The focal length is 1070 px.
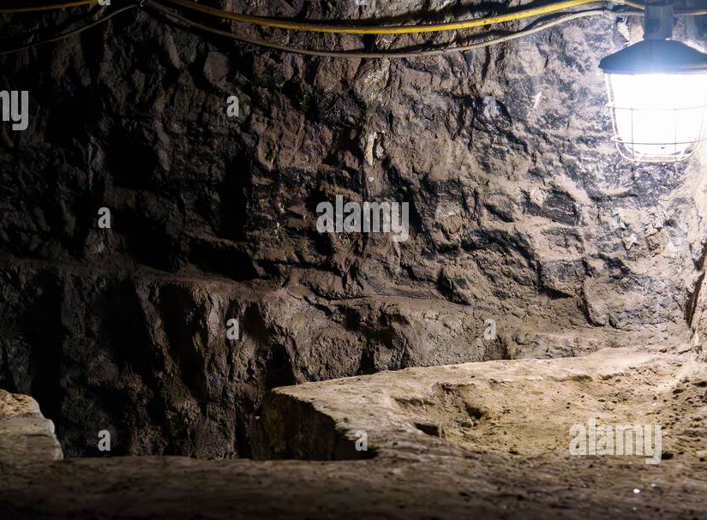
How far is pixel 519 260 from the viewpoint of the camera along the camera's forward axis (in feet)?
17.4

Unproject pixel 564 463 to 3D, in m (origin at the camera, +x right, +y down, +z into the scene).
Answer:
(0.64, 0.62, 3.23)

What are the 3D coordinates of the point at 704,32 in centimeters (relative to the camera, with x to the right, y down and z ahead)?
(133, -86, 402)

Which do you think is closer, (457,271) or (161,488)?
(161,488)

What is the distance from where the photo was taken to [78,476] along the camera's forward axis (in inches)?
111

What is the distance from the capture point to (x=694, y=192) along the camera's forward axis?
15.3ft

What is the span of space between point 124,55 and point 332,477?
9.57 feet

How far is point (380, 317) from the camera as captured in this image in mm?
5234

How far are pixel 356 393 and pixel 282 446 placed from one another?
371mm

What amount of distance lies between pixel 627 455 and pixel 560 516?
81cm

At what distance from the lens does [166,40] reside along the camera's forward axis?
508 centimetres

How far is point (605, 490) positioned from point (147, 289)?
2919mm

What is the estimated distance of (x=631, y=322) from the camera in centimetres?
531

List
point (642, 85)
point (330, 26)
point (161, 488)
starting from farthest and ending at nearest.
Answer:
point (330, 26), point (642, 85), point (161, 488)

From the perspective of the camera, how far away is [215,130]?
5.19 m

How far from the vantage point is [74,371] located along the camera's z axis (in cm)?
528

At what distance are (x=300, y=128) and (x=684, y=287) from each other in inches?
76.5

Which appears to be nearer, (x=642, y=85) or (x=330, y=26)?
(x=642, y=85)

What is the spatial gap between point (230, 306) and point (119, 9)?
4.89 ft

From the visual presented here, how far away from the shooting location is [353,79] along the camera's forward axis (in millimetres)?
5136

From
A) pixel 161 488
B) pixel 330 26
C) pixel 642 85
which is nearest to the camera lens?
pixel 161 488

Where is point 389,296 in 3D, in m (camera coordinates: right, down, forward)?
(0.18, 0.18, 5.29)

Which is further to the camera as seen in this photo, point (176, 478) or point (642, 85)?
point (642, 85)
